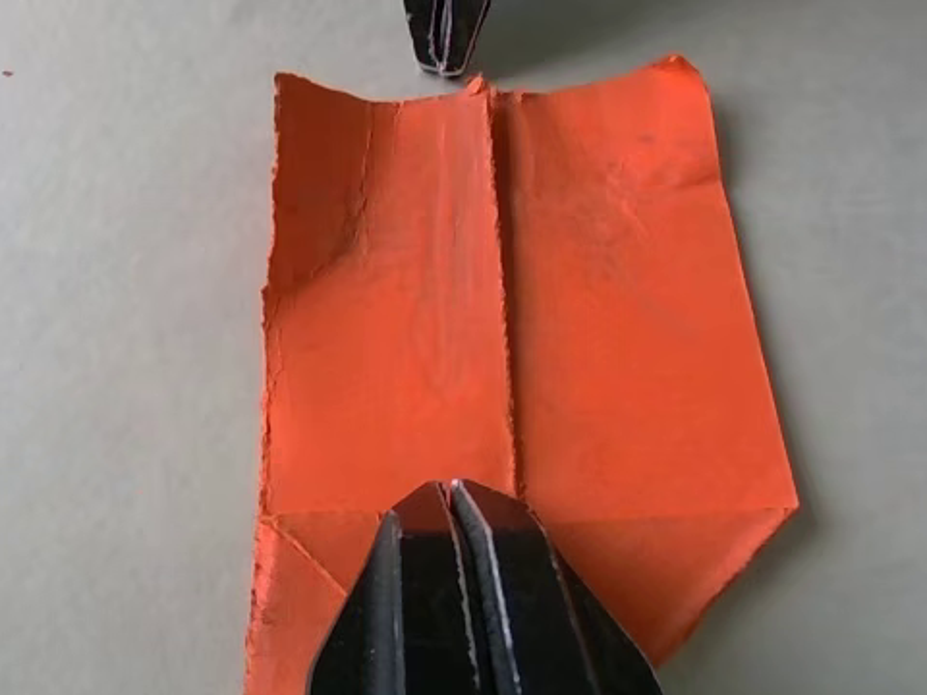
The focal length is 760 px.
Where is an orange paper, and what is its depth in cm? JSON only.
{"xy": [508, 307], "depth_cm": 11.6}
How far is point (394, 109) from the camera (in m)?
0.135
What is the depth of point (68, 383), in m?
0.126
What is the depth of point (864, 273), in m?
0.111
